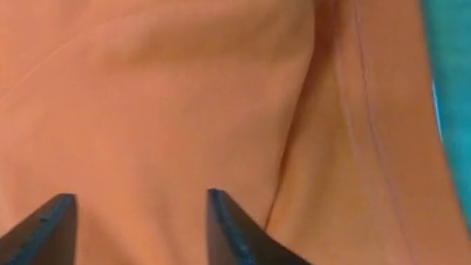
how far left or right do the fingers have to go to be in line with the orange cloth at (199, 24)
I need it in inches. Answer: 0.8 to the right
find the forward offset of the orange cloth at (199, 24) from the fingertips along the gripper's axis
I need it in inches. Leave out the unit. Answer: 3.3
